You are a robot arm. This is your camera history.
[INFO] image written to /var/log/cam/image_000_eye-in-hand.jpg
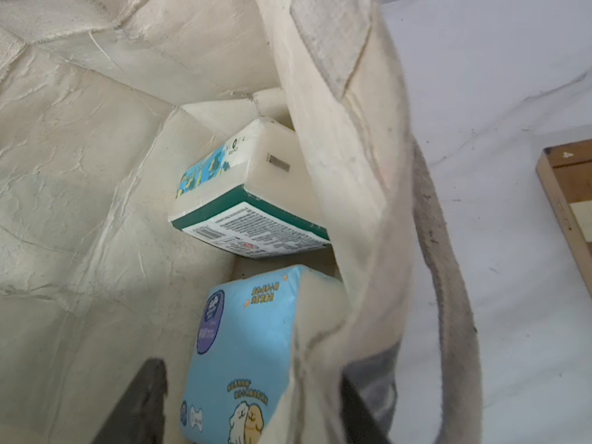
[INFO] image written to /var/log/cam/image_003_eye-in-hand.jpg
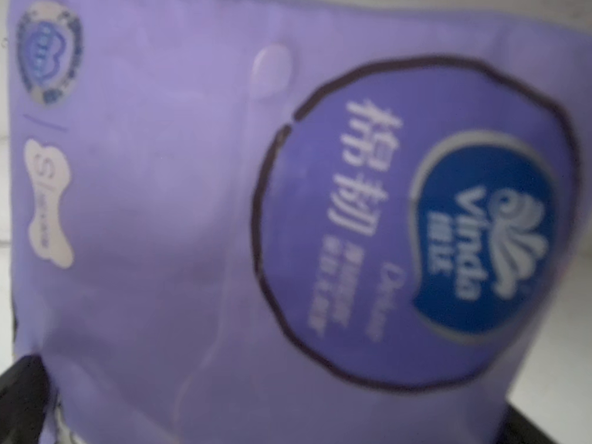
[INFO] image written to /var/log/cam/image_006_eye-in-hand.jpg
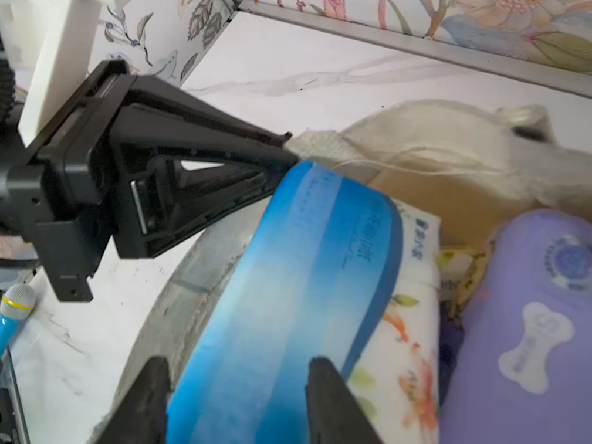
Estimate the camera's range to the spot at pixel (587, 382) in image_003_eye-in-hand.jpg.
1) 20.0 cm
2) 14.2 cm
2)
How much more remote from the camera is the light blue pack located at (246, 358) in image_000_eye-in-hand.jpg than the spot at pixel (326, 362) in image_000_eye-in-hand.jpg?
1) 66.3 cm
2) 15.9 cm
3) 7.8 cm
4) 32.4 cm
2)
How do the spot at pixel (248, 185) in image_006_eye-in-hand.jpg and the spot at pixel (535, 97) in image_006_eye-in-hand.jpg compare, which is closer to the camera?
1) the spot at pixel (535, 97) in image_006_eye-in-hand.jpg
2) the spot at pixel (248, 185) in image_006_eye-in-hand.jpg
2)
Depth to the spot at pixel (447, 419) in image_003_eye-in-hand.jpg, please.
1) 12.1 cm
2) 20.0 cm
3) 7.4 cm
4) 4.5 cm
3)
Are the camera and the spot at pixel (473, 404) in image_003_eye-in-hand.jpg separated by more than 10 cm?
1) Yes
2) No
2)
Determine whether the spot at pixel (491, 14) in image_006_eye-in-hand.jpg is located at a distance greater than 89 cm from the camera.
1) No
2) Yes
1)
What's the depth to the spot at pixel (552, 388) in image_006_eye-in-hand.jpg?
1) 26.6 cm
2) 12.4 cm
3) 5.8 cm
2)
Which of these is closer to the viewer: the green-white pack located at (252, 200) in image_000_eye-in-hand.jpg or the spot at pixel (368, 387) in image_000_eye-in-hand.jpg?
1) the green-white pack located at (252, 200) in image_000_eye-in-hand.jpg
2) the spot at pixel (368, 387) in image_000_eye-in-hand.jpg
2)
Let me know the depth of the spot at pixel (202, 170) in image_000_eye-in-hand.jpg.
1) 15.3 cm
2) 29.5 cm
2)
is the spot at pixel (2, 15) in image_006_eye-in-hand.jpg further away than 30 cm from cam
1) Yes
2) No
2)
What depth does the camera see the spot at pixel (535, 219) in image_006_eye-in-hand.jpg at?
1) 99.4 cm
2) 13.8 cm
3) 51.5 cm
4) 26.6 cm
2)
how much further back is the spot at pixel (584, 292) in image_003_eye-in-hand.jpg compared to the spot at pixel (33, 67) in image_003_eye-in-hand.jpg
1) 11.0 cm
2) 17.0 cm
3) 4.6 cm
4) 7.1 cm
4)
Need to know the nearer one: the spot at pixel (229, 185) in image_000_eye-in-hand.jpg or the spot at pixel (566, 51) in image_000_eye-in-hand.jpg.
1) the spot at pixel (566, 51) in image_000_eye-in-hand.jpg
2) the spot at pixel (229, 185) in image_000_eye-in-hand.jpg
2)
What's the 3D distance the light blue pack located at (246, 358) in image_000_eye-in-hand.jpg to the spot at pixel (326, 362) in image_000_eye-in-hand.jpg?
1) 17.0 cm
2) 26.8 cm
1)
